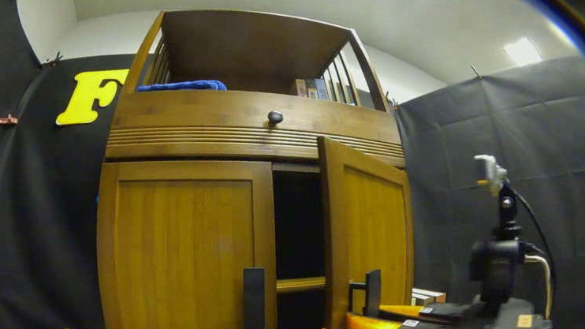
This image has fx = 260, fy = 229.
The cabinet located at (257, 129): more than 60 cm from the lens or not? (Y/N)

N

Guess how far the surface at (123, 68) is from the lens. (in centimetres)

86.1 cm

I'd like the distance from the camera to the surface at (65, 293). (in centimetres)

46.4 cm

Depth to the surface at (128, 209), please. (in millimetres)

316 mm

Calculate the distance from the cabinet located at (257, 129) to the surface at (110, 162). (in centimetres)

25.9 cm

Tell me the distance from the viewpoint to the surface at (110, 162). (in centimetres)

33.8 cm

